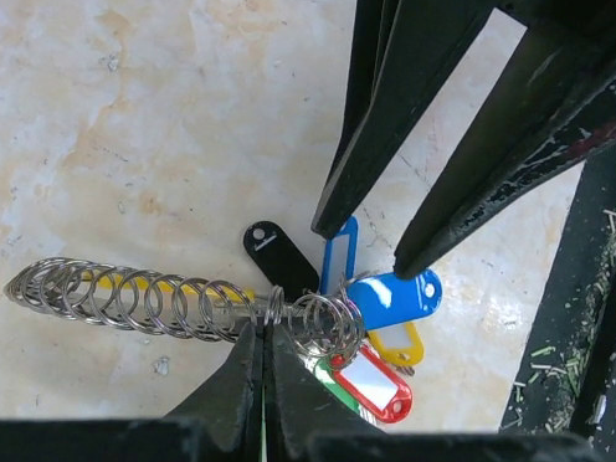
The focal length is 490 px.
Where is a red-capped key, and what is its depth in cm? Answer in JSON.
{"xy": [369, 379], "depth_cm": 23.0}
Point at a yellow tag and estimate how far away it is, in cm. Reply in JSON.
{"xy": [396, 349], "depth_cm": 23.4}
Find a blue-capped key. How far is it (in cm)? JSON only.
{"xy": [388, 299], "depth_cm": 21.2}
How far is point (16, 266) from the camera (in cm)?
24.6
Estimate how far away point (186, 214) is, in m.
0.254
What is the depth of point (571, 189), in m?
0.263
